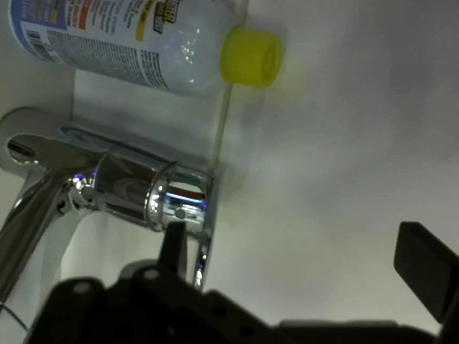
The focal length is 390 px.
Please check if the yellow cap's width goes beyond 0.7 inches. Yes
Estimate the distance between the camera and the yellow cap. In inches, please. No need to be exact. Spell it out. Nine inches
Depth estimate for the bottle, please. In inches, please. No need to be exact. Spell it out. Nine inches
